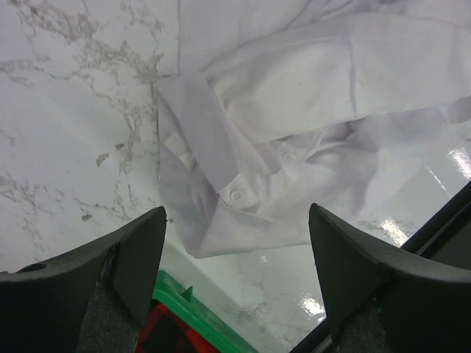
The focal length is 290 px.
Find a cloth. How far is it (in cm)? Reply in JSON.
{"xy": [302, 103], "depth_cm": 25.2}
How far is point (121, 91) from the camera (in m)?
0.271
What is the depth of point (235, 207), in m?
0.245
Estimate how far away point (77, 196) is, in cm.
28.2
